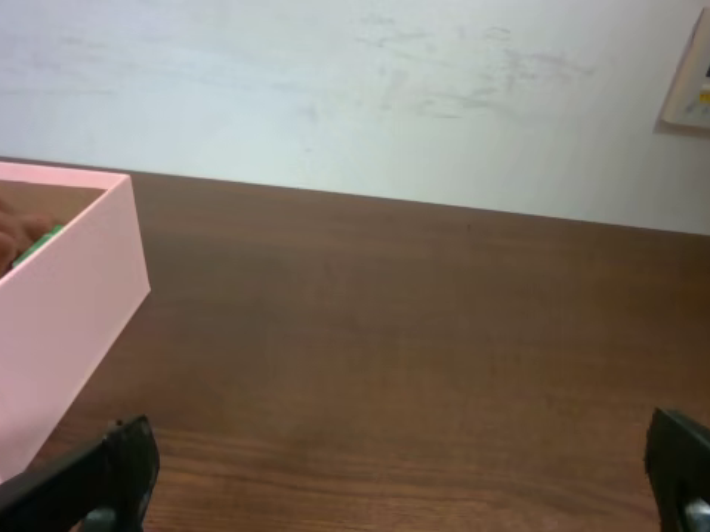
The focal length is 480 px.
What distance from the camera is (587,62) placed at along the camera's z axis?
520 mm

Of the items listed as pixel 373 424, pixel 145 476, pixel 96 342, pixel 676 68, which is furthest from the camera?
pixel 676 68

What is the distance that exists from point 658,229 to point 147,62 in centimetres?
68.0

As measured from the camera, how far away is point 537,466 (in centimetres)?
29.2

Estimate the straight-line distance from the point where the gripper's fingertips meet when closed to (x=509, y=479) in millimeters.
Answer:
227

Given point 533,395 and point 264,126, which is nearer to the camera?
point 533,395

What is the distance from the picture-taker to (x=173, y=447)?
28.9cm

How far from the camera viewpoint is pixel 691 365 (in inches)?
15.20

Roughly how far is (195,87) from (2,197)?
0.887 ft

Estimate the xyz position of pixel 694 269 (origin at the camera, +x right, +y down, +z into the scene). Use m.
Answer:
(0.399, 0.004, 0.534)

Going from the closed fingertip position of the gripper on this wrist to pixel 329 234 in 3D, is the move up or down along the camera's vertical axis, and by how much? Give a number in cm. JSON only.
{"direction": "up", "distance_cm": 6.9}

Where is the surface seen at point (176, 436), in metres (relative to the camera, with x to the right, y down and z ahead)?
(-0.106, 0.102, 0.295)

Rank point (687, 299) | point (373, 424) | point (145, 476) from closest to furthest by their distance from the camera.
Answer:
point (145, 476), point (373, 424), point (687, 299)

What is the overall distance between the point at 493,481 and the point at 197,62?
20.71 inches

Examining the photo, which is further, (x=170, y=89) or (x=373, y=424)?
(x=170, y=89)

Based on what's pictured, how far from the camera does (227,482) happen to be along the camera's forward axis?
27.1 centimetres

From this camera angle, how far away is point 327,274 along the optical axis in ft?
1.517

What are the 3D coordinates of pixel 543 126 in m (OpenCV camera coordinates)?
(0.228, -0.169, 0.563)

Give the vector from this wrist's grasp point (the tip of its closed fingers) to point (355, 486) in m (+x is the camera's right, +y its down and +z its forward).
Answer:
(-0.006, 0.091, 0.179)

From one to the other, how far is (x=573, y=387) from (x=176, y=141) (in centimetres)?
52.6

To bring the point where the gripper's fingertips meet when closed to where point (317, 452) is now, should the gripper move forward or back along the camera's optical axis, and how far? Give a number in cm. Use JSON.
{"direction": "forward", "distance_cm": 19.6}

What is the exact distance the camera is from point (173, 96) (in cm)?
58.2

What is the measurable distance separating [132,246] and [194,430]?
15.8cm

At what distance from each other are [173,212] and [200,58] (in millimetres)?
179

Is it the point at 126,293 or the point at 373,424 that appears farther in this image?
the point at 126,293

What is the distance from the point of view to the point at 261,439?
0.297 meters

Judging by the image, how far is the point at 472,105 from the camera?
55.8cm
